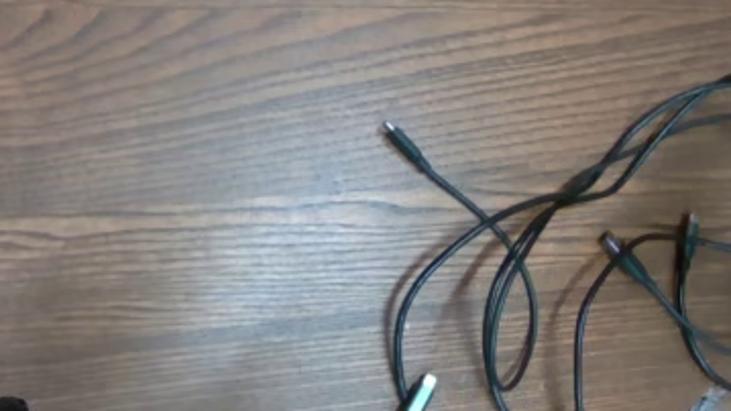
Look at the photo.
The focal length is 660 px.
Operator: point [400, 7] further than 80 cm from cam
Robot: Nope.
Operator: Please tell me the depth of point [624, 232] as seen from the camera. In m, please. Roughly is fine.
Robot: 0.45
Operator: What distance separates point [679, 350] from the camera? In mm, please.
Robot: 449
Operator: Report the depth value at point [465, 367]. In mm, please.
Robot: 409
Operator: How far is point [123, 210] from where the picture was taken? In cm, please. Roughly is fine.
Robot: 37
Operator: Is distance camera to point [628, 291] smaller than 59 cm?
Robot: Yep.
